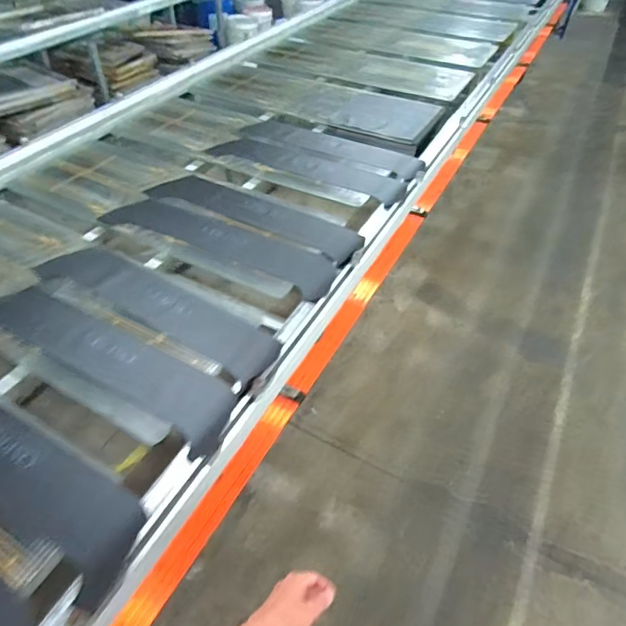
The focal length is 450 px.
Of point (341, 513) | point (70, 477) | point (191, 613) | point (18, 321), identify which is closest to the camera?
point (70, 477)

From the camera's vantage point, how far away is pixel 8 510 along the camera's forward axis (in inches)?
29.61

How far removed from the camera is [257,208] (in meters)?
1.382

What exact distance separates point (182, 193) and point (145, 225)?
0.535 feet

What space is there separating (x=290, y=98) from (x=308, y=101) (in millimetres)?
106

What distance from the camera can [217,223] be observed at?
1332 mm

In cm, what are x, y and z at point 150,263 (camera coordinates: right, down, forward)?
(-47.8, -14.6, 129.5)

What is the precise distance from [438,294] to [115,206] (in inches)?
65.13

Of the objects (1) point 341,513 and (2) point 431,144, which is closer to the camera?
(1) point 341,513

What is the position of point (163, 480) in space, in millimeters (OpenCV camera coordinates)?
(-273, 305, 787)

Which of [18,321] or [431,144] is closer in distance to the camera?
[18,321]

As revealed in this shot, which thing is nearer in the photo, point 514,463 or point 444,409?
point 514,463

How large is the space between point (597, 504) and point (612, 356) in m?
0.761

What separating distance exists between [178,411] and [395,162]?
122.8 cm

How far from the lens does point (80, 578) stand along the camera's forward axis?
671 mm

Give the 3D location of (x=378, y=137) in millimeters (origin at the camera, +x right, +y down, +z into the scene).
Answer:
(266, -726, 1912)

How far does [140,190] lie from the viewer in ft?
4.759

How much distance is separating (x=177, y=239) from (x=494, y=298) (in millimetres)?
1748

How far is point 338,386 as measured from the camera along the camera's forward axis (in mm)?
1937

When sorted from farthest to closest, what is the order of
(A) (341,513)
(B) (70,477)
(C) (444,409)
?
(C) (444,409) → (A) (341,513) → (B) (70,477)

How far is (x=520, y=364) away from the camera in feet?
6.796

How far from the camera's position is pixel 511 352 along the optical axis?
6.975 ft

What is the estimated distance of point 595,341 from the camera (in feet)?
7.348
